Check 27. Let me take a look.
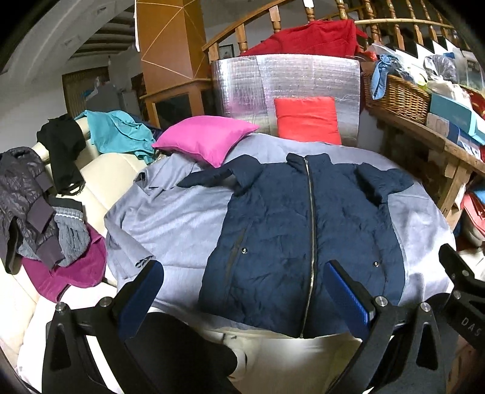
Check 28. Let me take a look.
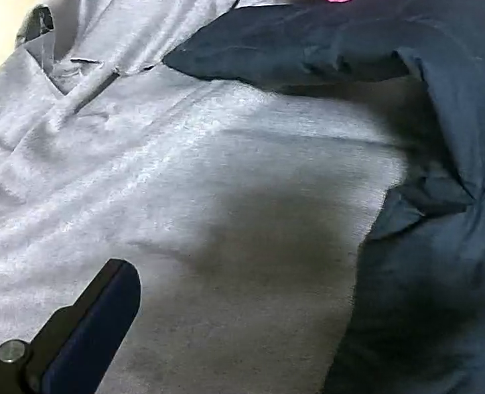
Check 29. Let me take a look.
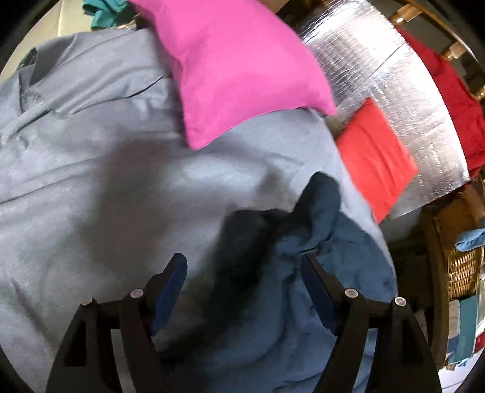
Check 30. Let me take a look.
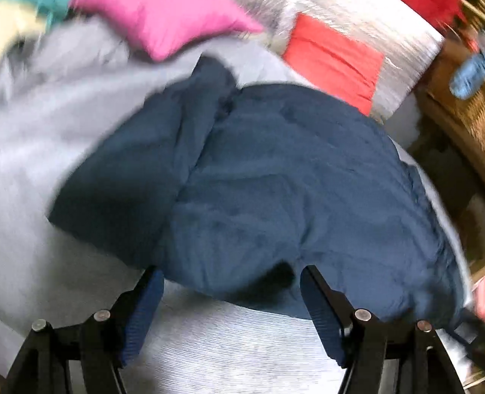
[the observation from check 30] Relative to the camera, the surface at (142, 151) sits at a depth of 14.8 cm.
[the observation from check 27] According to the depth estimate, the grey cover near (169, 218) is 56.3 cm from the camera.
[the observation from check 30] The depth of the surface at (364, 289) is 14.5 cm.
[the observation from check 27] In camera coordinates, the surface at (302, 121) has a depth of 101.5 cm.
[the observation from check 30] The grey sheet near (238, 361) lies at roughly 14.3 cm from the camera.
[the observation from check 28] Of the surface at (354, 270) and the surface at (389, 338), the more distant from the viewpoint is the surface at (354, 270).
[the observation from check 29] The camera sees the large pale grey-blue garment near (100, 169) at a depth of 14.9 cm.
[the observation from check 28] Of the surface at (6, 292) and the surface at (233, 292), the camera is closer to the surface at (233, 292).
